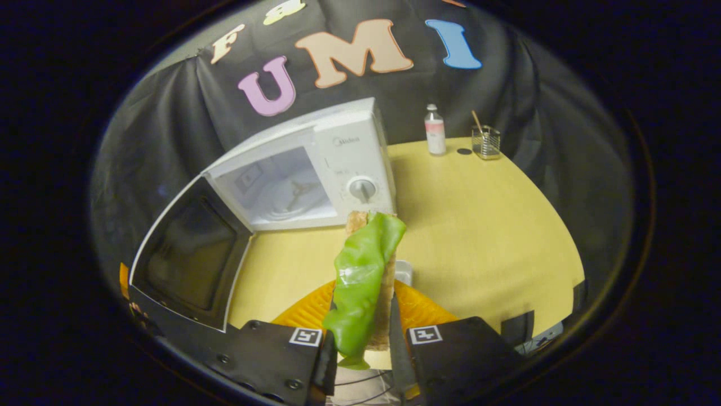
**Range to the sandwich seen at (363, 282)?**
9.6 centimetres.

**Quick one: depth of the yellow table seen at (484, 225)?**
29.6 centimetres.

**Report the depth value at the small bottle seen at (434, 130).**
48.1 centimetres.

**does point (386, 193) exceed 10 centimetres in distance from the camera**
Yes.

